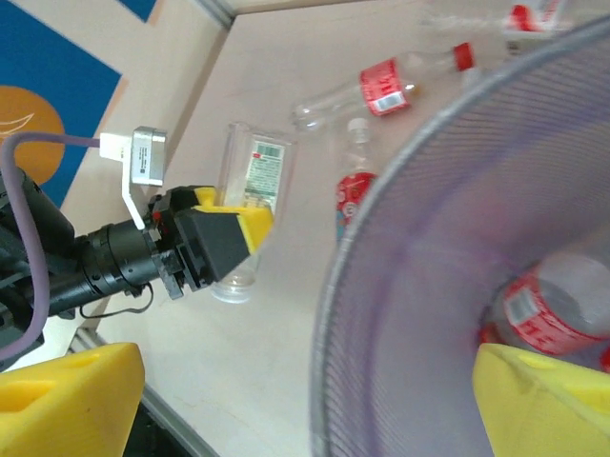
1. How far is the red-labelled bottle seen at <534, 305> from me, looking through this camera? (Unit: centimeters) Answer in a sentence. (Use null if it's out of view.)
The camera is 25.1 cm from the red-labelled bottle seen at <534, 305>.
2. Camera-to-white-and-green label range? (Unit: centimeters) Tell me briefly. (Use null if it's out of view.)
Roughly 31.3 cm from the viewpoint.
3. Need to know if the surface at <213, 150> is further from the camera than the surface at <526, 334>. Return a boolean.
true
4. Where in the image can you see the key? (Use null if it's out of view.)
null
